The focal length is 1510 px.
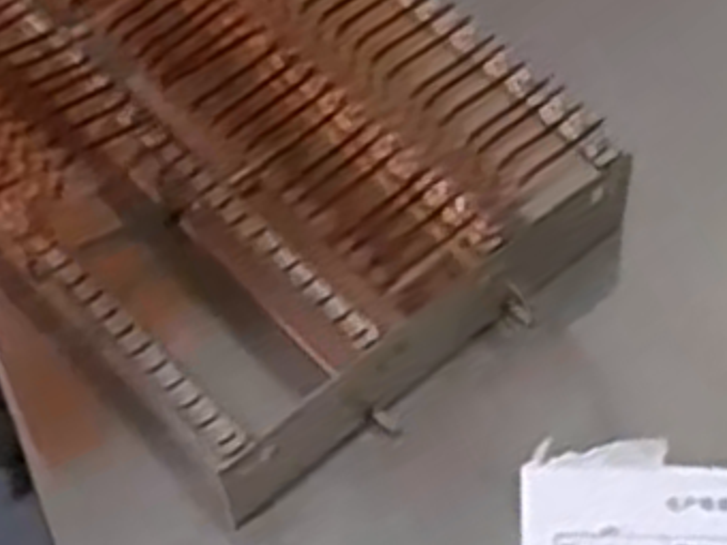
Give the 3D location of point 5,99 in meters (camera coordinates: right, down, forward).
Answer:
(-0.170, -0.083, 0.731)

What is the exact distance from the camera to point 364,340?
66.6 centimetres

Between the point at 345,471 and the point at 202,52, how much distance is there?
212 millimetres

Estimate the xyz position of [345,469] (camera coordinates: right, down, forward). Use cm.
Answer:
(-0.8, 8.9, 69.3)

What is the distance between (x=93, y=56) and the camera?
2.429 ft

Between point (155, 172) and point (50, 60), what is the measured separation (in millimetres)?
73

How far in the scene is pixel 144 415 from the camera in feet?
2.26

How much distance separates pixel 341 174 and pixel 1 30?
0.19 meters

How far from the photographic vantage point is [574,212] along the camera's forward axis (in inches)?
27.99

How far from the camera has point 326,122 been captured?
27.32 inches

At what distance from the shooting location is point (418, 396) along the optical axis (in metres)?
0.71

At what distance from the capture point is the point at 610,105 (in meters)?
0.75

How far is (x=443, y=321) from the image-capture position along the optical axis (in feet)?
2.28

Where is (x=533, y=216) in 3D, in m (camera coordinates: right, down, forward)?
(0.078, -0.026, 0.690)

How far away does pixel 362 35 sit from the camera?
0.72 meters
